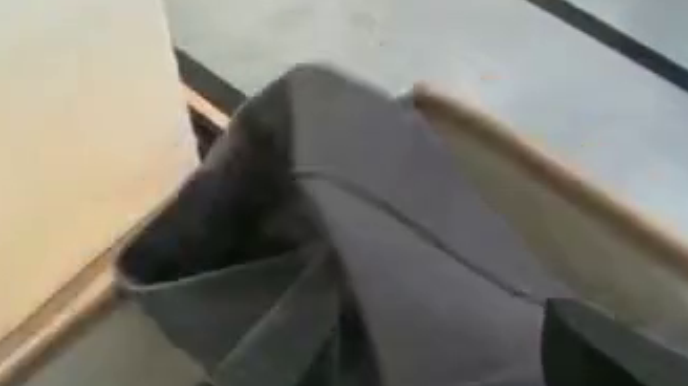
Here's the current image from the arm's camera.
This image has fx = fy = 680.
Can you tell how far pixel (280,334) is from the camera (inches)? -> 3.5 in.
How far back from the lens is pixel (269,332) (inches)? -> 3.5 in.
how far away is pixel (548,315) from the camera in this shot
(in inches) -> 3.9 in.
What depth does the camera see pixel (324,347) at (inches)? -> 3.5 in.
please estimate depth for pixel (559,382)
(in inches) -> 3.7 in.
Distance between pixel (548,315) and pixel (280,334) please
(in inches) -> 1.6 in.
